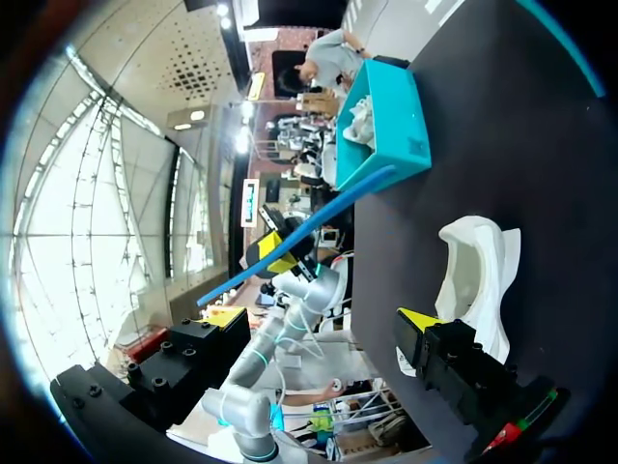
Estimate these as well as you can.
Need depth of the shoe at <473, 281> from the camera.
235 mm

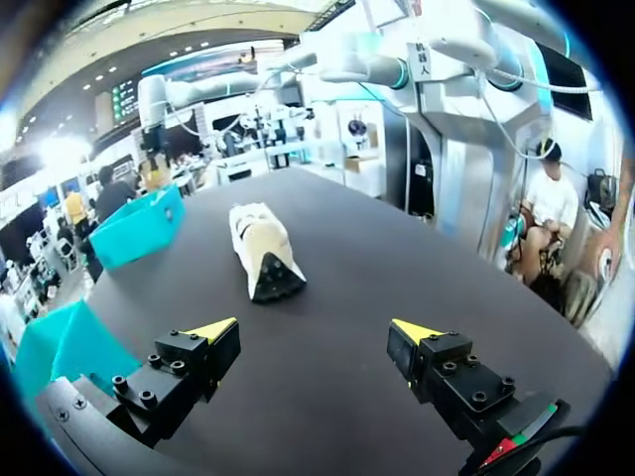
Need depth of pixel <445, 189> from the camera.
645 mm

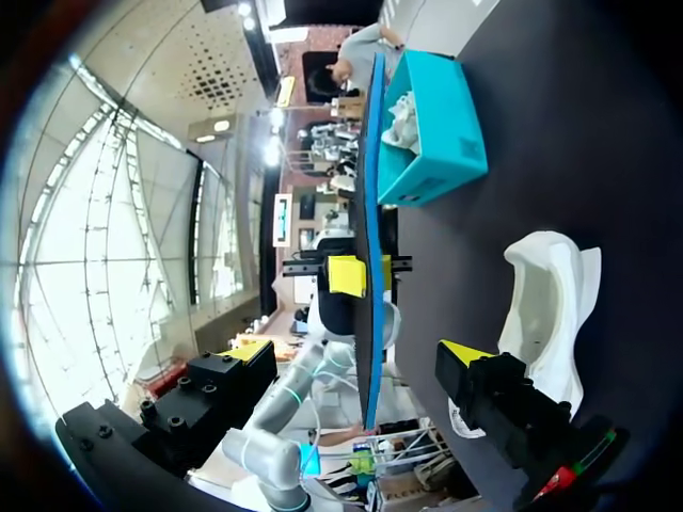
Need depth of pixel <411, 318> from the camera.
771 mm

